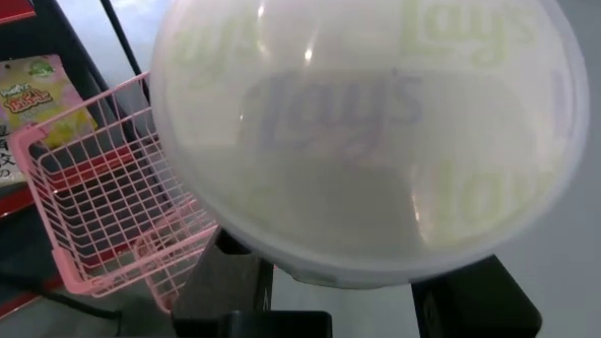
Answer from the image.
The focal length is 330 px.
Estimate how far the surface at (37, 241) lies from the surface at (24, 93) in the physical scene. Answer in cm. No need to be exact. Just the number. 57
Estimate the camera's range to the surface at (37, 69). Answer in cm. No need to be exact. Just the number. 65
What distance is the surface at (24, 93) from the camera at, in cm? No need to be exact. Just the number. 67
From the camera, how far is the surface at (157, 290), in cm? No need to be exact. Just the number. 106
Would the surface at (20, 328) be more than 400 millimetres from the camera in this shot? yes
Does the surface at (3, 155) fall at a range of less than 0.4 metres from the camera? no
